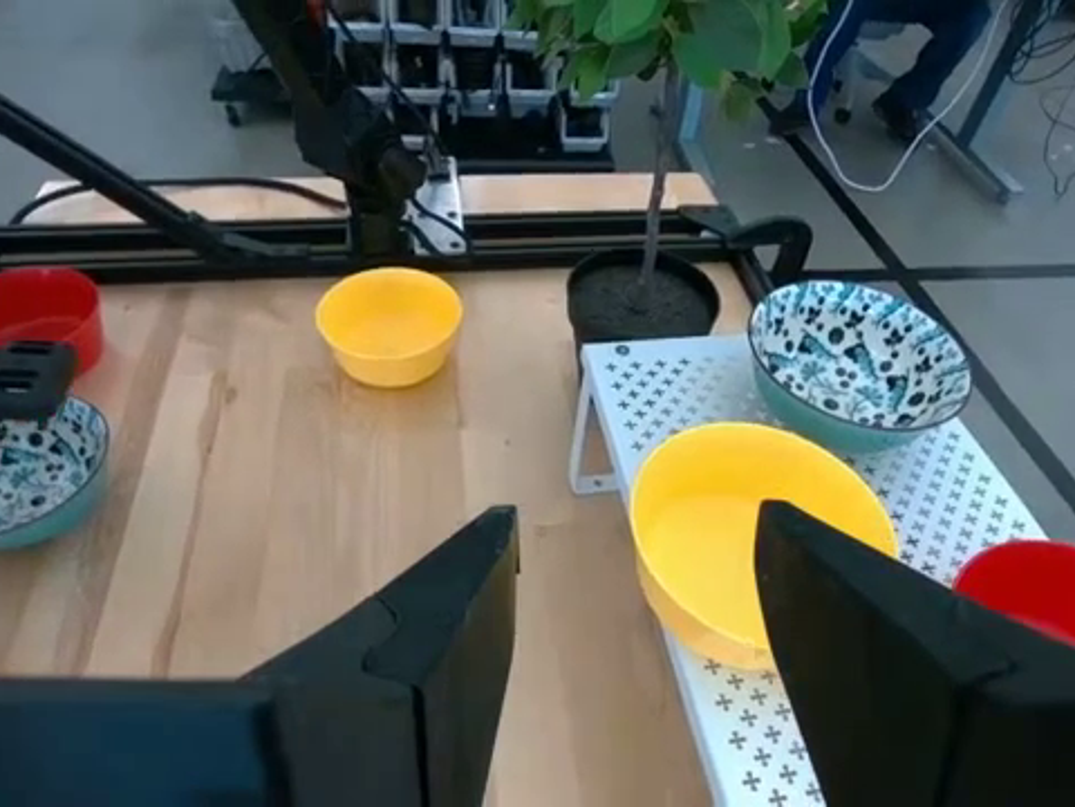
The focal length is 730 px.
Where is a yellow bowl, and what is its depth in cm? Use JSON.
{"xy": [390, 310], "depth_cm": 64.9}
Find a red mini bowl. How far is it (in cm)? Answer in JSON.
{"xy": [32, 303], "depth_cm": 61.1}
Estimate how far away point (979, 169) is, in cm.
273.9
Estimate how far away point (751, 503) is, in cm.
37.4
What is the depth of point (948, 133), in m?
2.886
